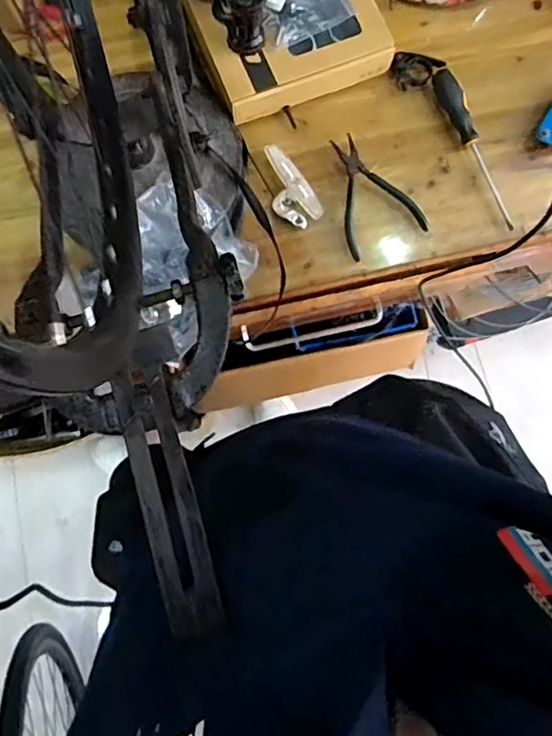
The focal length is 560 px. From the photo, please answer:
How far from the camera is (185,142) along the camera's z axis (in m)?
0.393

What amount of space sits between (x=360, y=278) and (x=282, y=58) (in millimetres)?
295

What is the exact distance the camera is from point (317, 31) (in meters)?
0.632

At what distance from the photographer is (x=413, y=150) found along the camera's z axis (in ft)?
2.255

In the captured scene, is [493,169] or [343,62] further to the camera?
[493,169]

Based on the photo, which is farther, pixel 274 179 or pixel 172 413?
pixel 274 179

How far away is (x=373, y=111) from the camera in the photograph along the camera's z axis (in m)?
0.678

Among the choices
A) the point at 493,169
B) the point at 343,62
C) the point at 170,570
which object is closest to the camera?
the point at 170,570

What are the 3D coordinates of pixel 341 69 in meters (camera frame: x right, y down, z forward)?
(0.086, -0.386, 0.656)

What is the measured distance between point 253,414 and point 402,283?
30.10 inches

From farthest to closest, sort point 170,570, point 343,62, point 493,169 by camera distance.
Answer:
point 493,169 > point 343,62 > point 170,570

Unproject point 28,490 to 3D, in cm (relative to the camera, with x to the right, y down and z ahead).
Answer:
(-61.0, 28.1, 144.6)

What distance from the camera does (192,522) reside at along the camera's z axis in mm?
313

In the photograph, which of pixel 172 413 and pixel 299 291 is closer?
pixel 172 413

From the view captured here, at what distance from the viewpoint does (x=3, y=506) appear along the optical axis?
140.6cm

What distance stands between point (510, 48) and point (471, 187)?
0.213 meters

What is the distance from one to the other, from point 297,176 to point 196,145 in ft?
0.920

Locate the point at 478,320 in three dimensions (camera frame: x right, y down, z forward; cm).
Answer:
(40.0, -10.5, 111.0)

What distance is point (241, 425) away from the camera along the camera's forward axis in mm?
1424

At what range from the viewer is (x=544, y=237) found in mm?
710

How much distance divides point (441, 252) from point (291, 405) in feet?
2.630

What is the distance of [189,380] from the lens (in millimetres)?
312

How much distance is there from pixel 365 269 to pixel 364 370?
16.38 inches
